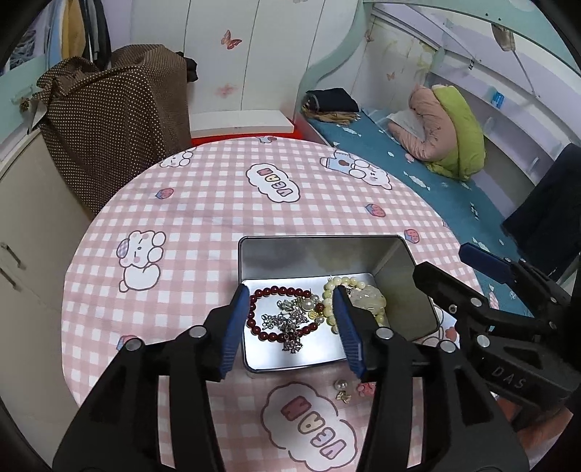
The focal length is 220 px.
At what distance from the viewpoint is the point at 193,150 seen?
0.34 m

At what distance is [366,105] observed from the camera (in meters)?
1.50

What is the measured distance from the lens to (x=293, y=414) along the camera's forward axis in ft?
0.44

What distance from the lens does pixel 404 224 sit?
1.011ft

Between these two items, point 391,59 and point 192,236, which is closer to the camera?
point 192,236

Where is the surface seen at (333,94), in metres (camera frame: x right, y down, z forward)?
(0.274, -0.887, 1.205)

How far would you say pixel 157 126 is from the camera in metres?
0.55

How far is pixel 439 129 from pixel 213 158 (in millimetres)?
1326

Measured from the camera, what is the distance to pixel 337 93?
1215 millimetres

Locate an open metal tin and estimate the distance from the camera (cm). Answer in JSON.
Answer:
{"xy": [316, 251], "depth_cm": 18.5}

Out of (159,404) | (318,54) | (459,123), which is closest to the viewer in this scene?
(159,404)

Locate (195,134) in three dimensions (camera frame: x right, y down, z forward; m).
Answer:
(-0.517, -0.542, 1.050)

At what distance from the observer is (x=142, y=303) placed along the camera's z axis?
0.559 ft

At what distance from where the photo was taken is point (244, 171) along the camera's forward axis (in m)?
0.32

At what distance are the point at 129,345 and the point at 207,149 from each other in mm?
359

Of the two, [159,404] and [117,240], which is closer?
[159,404]

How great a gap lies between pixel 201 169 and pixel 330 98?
1209 mm

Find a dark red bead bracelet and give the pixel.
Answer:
(271, 292)

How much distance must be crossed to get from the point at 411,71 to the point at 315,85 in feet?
2.98
